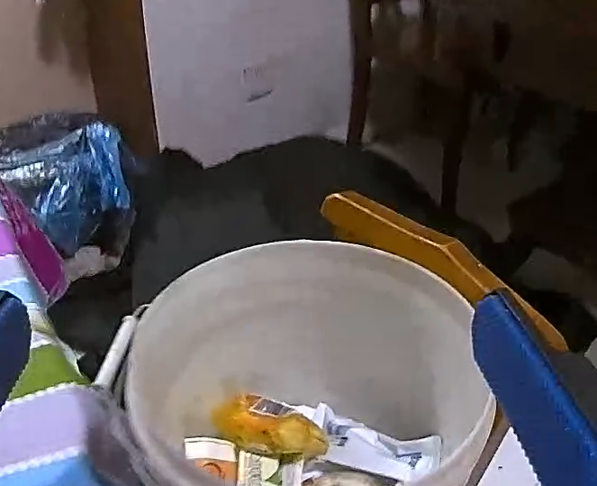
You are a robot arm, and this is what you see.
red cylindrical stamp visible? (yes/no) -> No.
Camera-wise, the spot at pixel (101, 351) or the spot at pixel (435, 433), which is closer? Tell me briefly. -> Closer: the spot at pixel (435, 433)
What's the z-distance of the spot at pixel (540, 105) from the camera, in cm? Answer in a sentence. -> That's 151.7 centimeters.
